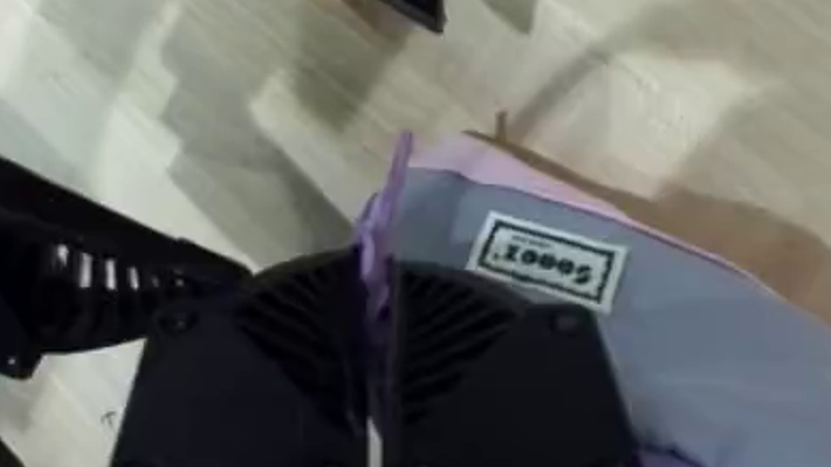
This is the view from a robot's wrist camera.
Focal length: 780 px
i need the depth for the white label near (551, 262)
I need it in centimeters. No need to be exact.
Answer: 21 centimetres
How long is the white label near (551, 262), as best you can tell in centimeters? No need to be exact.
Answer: 4 centimetres
